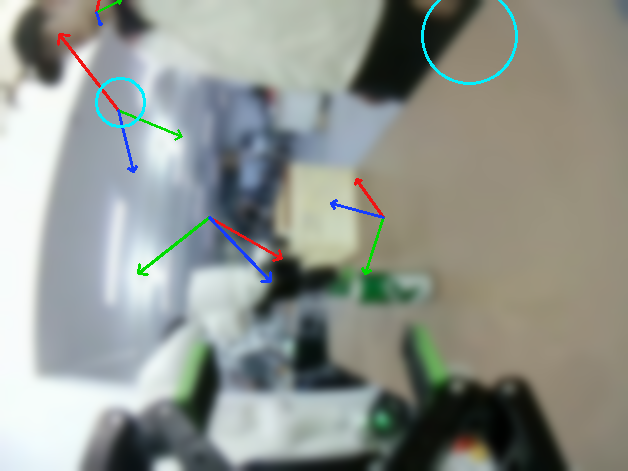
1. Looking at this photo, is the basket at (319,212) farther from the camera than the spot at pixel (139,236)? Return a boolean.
False
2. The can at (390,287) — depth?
Measured from the camera, the can at (390,287) is 55.6 centimeters away.
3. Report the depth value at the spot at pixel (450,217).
The distance from the camera to the spot at pixel (450,217) is 53.0 centimeters.
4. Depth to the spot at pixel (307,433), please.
In this image, the depth of the spot at pixel (307,433) is roughly 94.5 centimeters.
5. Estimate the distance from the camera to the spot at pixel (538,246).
The camera is separated from the spot at pixel (538,246) by 34.4 centimeters.
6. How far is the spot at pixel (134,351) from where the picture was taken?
From the lens, the spot at pixel (134,351) is about 327.9 centimeters away.
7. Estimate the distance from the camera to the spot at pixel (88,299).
From the look of it, the spot at pixel (88,299) is 240.4 centimeters from the camera.
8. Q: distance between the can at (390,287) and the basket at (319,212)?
The can at (390,287) and the basket at (319,212) sit about 43.9 centimeters from each other.
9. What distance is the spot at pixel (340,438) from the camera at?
From the lens, the spot at pixel (340,438) is about 94.9 centimeters away.
